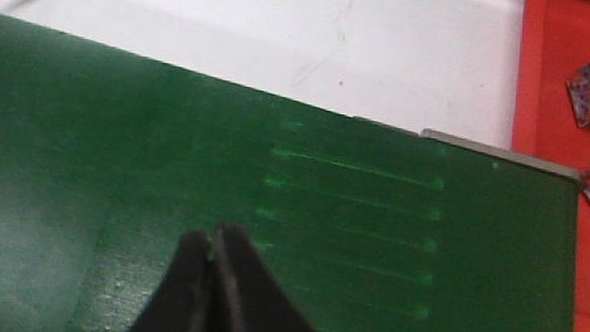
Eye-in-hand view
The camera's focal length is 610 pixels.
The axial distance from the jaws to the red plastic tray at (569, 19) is 30.3cm.
